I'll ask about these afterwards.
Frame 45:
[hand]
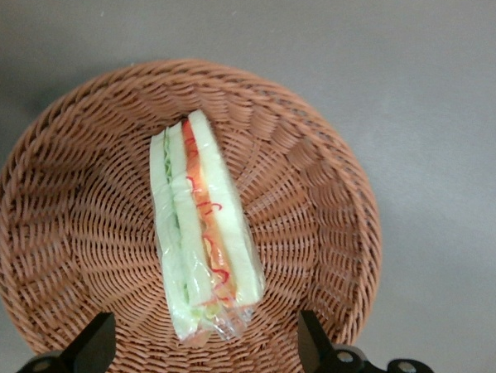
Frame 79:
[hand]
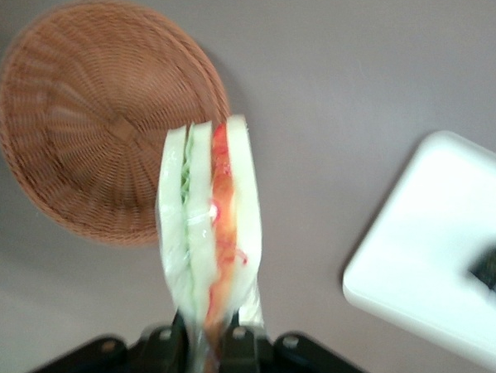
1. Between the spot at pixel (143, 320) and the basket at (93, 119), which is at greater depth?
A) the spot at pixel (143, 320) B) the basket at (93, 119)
A
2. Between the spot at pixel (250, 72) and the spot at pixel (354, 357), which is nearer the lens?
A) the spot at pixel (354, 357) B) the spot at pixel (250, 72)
B
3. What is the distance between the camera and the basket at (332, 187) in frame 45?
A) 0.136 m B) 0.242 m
B
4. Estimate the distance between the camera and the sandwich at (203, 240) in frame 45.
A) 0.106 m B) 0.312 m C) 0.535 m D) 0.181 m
D
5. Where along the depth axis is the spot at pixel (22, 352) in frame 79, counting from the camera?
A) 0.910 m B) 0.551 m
B
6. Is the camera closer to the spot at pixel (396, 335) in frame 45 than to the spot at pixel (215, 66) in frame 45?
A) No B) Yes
A
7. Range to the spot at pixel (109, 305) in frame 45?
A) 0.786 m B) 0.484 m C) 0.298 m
C
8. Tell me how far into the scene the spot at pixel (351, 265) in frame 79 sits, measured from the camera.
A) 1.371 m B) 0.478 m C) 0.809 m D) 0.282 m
B
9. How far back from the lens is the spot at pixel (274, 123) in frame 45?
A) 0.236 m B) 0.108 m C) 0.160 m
A
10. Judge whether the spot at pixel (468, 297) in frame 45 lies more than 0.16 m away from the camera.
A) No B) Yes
B
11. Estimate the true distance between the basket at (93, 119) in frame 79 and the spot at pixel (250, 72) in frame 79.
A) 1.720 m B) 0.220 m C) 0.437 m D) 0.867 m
B
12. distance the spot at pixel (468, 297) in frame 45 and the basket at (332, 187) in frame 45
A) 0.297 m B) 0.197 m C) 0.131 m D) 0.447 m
B
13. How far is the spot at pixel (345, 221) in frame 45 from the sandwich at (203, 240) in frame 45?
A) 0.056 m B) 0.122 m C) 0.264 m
B
